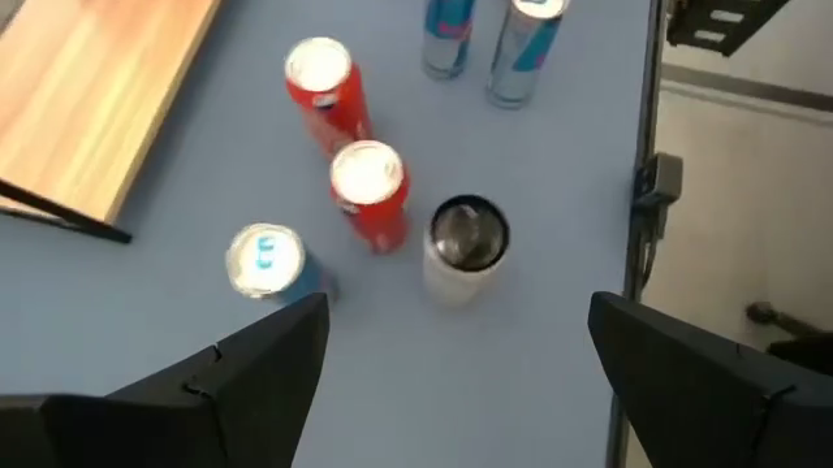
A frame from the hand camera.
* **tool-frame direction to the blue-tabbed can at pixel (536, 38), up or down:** Up
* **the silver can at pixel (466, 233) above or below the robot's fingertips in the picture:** Above
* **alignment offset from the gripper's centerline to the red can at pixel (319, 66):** 10cm left and 7cm up
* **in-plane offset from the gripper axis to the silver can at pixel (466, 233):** 2cm right and 4cm down
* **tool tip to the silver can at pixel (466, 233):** 18cm
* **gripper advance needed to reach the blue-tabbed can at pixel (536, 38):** 33cm
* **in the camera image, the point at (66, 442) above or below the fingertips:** Below
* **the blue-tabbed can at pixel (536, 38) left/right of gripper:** Right
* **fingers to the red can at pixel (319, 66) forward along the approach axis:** 28cm
